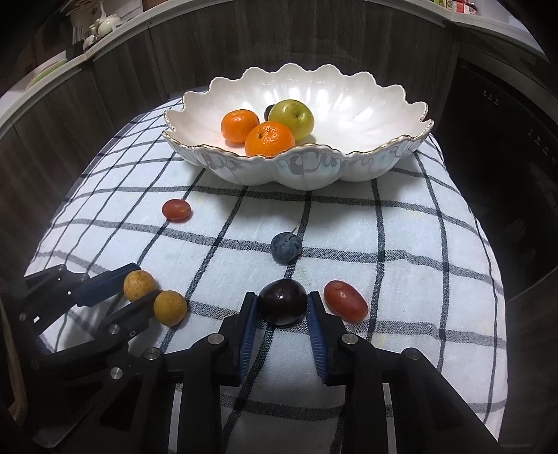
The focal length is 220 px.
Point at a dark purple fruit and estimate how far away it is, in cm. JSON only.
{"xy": [281, 302], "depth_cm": 10.9}
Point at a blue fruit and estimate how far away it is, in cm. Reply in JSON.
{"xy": [286, 247], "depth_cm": 14.1}
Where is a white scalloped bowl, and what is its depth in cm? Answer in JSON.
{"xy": [296, 171], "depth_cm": 12.6}
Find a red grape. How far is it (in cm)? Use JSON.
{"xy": [177, 210], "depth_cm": 16.7}
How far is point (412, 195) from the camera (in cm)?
17.2
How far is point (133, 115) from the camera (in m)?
0.653
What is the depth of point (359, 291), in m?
0.130
